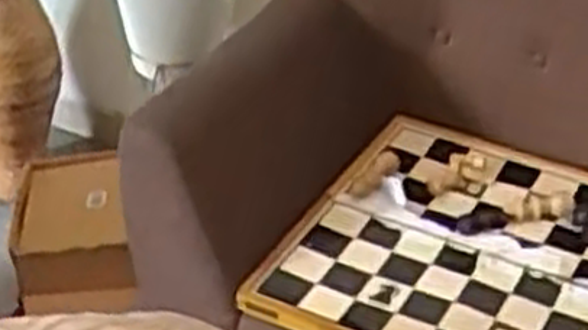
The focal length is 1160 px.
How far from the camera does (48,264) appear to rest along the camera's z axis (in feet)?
6.310

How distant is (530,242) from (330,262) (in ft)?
0.909

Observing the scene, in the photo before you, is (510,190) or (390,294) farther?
(510,190)

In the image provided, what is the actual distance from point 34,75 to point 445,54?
1.079m

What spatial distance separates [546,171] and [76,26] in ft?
3.917

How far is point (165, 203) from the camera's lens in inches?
59.56

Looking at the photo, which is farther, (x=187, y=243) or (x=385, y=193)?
(x=385, y=193)

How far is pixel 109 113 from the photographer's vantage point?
263.1 cm

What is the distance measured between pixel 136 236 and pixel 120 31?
78.1cm

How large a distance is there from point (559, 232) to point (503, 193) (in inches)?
4.08

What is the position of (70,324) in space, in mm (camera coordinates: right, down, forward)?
(-209, 150, 1073)

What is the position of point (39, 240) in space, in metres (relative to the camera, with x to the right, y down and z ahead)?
(-0.452, 0.135, 2.041)

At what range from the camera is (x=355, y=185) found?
5.541ft

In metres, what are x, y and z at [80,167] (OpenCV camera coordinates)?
(-0.380, 0.004, 2.053)

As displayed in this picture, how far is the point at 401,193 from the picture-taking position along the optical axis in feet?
5.551

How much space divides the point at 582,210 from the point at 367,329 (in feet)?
1.226

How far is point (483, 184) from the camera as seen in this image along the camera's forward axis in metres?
1.689

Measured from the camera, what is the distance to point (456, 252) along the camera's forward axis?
157.9 cm

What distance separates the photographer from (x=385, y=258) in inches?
61.57

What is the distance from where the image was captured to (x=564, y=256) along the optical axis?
1558 mm
